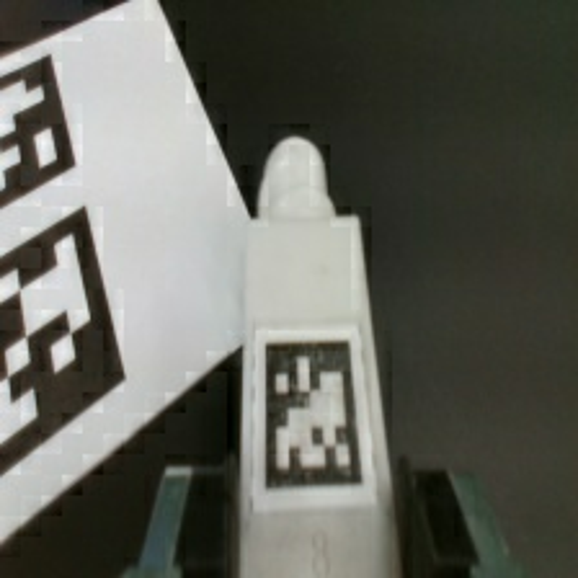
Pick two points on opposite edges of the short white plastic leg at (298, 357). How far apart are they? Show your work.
Physical span ≈ 2.6 cm
Edges: (243, 357), (375, 357)
Span in pixels = 375 - 243 = 132 px
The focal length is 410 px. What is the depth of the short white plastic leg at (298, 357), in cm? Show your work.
Depth = focal length * physical span / span in pixels = 410 * 2.6 / 132 = 8.1 cm
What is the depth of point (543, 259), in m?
0.146
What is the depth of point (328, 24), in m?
0.198
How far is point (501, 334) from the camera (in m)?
0.133
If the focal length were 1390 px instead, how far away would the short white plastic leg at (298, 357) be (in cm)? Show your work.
Depth = focal length * physical span / span in pixels = 1390 * 2.6 / 132 = 27.4 cm
